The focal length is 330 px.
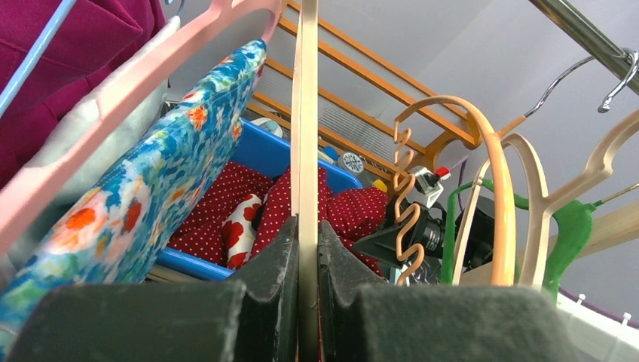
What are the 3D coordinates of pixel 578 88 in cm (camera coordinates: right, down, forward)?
(55.0, -19.9, 66.7)

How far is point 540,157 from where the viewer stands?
727 mm

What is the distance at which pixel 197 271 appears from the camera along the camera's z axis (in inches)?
17.03

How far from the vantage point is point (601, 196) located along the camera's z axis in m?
0.641

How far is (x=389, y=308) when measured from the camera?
0.104ft

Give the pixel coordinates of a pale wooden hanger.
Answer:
(305, 113)

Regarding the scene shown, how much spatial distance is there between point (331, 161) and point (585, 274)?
593 millimetres

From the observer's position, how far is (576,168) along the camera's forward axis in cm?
67.3

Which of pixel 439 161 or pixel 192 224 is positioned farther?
pixel 439 161

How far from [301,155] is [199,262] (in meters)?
0.364

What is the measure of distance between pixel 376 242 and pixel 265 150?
29.6 centimetres

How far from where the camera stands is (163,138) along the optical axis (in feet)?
0.791

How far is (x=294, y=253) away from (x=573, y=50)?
2.787ft

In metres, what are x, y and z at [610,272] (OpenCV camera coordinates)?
(0.586, 0.174, 0.633)

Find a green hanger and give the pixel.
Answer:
(574, 226)

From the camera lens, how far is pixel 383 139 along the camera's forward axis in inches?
33.23

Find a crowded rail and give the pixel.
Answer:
(580,30)

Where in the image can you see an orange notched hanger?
(407,181)

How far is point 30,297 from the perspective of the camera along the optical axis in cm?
15.4

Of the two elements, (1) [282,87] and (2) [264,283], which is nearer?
(2) [264,283]

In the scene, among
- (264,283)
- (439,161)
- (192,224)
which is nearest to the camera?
(264,283)
